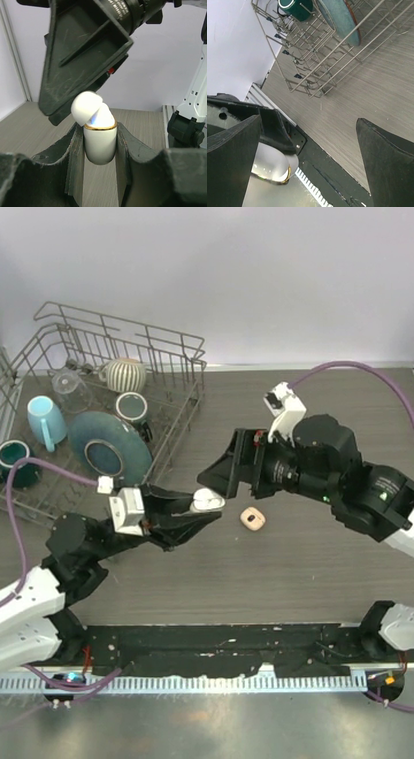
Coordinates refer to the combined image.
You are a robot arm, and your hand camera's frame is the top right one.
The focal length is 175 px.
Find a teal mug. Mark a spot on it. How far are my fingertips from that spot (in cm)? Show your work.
Where the fingertips would meet: at (307, 120), depth ≈ 14.9 cm
Teal mug: at (295, 4), depth ≈ 52.7 cm
Ahead = object depth − fingertip depth = 52.7 − 14.9 = 37.8 cm
Right of the fingertips ≈ -4.6 cm
Down from the fingertips ≈ -30.8 cm
Straight-line distance = √(ahead² + right² + down²) = √(37.8² + (-4.6)² + (-30.8)²) = 49.0 cm
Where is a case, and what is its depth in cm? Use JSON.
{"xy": [273, 167], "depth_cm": 14.2}
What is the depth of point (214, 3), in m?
0.557
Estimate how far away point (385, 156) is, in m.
0.091
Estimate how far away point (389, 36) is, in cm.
44.1
